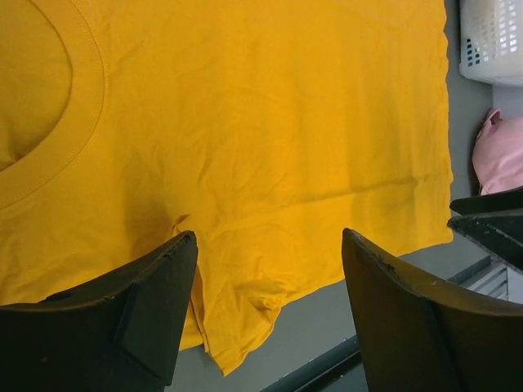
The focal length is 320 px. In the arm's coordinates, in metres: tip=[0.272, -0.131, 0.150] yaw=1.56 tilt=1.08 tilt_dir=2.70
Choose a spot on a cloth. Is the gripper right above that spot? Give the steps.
Cloth: at (264, 126)
Where the gripper would land: (168, 228)
Offset right in the image ~ 0.093 m
Offset up in the image ~ 0.096 m
Image right, in the arm's axes = (cos(yaw), sin(yaw)) = (cos(1.56), sin(1.56)) = (0.011, 1.000)
Image up, in the arm's axes = (-sin(yaw), cos(yaw)) = (-1.000, 0.011)
Move = offset right * image right + offset up * image up = 0.093 * (0.011, 1.000) + 0.096 * (-1.000, 0.011) = (-0.095, 0.094) m
Target = tip + move = (0.272, -0.131) + (-0.095, 0.094) = (0.177, -0.037) m
Distance to move = sqrt((-0.095)**2 + 0.094**2) = 0.134 m
Lined up (within 0.02 m)? 0.134 >= 0.02, so no
